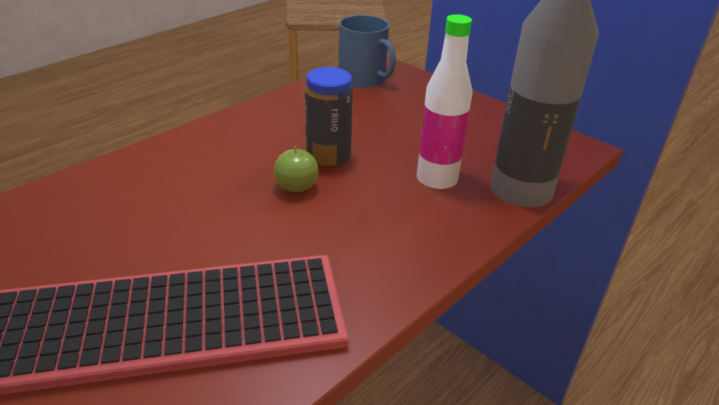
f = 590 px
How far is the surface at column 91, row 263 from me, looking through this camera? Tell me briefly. Somewhere near 685 millimeters.
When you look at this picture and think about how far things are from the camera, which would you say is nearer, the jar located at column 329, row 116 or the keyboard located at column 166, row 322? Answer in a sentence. That's the keyboard.
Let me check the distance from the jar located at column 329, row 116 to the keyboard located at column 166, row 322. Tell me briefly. About 356 millimeters.
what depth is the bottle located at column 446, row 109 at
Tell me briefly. Estimated at 763 millimeters.
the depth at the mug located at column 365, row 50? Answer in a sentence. It's about 1044 millimeters away.
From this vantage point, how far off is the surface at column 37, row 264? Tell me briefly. Depth: 681 millimeters.
